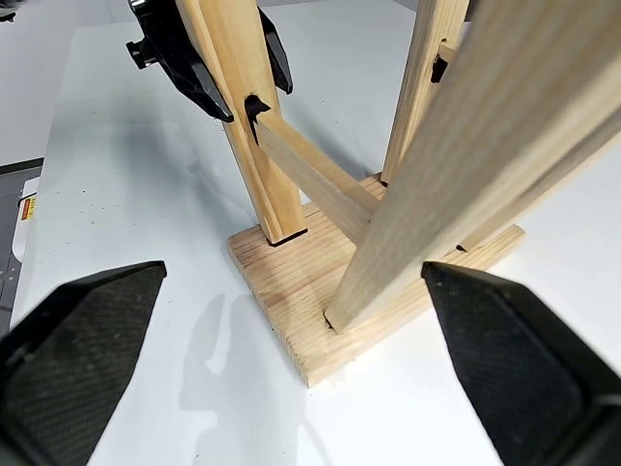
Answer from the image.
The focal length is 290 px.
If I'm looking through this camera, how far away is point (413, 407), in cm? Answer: Depth: 18.9 centimeters.
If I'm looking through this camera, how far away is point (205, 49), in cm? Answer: Depth: 14.9 centimeters.
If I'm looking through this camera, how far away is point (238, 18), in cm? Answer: Depth: 14.6 centimeters.
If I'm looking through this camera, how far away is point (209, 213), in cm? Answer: Depth: 29.3 centimeters.
